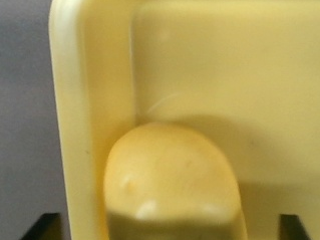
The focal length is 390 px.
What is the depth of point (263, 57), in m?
0.17
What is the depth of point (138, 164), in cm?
15.8
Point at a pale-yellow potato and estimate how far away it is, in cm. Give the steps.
Pixel: (173, 231)
Opposite edges: (109, 236), (243, 216)
Apparent size = √((243 - 109)² + (236 - 216)²) = 135 px
True size ≈ 5.7 cm
Distance from the camera = focal length × true size / apparent size = 390 × 5.7 / 135 = 16.5 cm
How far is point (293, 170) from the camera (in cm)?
17.8
